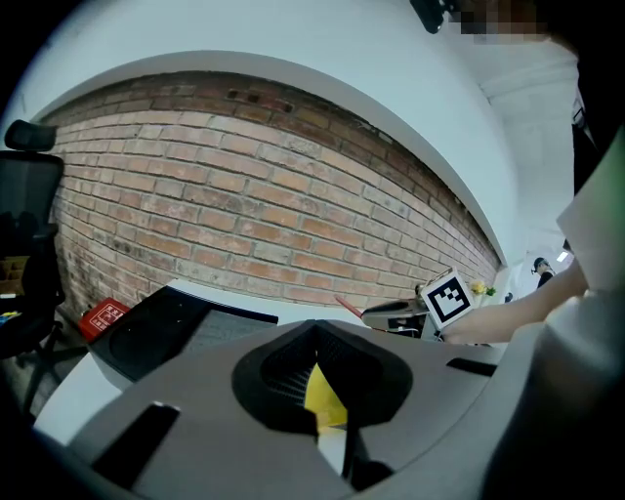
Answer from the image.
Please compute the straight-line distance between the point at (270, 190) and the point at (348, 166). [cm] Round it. I'd say 27 centimetres.
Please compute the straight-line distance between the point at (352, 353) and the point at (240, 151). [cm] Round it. I'd say 50 centimetres.
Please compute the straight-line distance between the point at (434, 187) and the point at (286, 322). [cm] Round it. I'd say 85 centimetres.
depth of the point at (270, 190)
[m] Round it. 0.41 metres or so.
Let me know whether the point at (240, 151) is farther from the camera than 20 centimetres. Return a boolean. True
